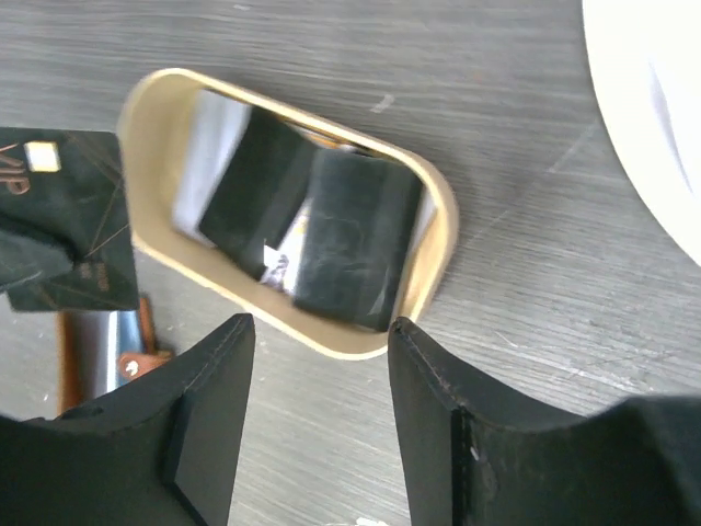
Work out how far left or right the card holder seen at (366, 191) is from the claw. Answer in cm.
right by 2.2 centimetres

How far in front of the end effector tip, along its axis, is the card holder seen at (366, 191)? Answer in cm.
9.2 centimetres

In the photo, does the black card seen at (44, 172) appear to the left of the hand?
yes

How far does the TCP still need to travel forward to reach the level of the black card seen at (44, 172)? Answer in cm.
5.5 centimetres

